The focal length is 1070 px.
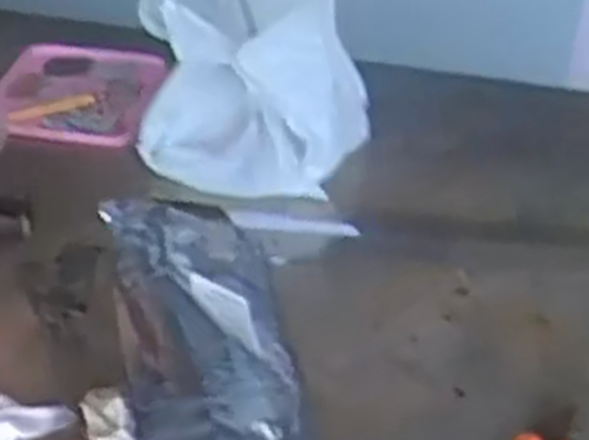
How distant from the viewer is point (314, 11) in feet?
3.741

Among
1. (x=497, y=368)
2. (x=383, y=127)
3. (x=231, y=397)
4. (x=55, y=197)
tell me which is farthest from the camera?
(x=383, y=127)

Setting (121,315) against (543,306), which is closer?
(121,315)

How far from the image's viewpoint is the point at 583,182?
3.839 ft

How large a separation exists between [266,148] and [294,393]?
0.358 meters

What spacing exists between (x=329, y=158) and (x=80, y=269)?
289 millimetres

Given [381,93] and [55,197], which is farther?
[381,93]

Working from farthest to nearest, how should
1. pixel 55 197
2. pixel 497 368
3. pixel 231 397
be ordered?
pixel 55 197 > pixel 497 368 > pixel 231 397

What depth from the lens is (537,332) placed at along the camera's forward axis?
39.20 inches

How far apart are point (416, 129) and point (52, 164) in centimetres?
46.8

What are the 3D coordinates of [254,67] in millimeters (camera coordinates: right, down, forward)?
(-43, -163, 1141)

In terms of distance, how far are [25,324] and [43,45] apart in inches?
21.00

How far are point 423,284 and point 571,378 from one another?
0.521 feet

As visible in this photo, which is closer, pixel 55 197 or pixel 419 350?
pixel 419 350

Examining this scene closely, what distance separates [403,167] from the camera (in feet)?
4.385

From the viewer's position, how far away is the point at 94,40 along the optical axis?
4.618ft

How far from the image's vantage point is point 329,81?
1118mm

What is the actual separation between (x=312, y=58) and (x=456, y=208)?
0.896ft

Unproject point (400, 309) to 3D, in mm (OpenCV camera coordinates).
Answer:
(98, 84, 1017)

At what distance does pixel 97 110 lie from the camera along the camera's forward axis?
4.147 ft

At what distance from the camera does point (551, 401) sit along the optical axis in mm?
918

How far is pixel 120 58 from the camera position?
1.378 meters

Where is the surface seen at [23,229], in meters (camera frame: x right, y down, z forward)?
(-0.273, 0.010, 1.059)
